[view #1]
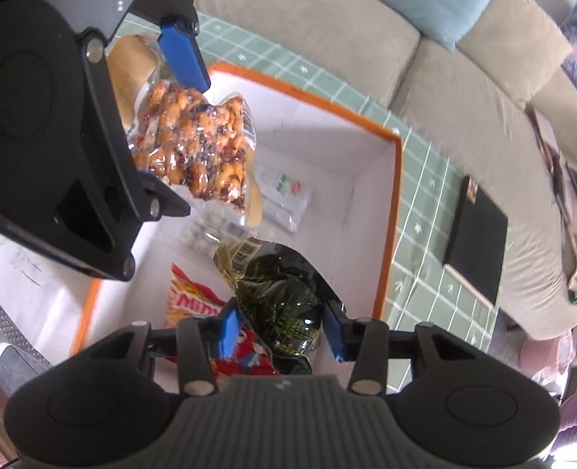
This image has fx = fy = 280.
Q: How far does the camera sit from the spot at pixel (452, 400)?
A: 1.8 inches
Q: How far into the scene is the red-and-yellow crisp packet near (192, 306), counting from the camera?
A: 9.3 inches
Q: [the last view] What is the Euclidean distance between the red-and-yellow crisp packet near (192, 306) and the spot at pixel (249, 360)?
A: 3.1 inches
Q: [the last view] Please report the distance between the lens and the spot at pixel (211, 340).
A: 3.6 inches
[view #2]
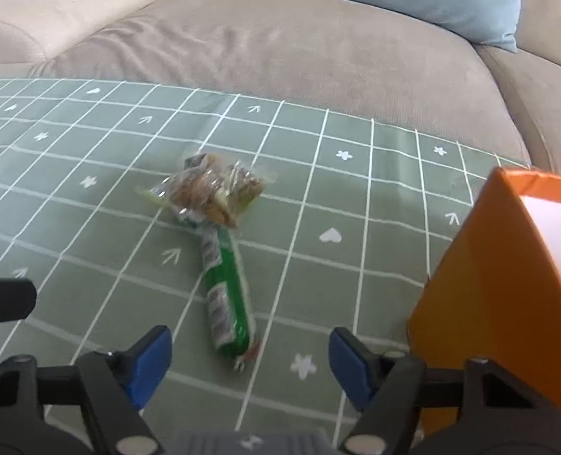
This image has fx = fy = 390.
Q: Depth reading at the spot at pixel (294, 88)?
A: 17.2 inches
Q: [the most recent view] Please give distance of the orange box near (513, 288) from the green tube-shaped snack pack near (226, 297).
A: 5.3 inches
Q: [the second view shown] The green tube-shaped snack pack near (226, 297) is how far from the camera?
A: 7.6 inches
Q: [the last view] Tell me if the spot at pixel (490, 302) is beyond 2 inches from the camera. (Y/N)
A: Y
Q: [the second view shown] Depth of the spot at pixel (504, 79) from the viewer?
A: 22.5 inches
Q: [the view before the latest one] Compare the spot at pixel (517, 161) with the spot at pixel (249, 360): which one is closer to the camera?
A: the spot at pixel (249, 360)
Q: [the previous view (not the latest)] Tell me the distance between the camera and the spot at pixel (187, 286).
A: 9.7 inches
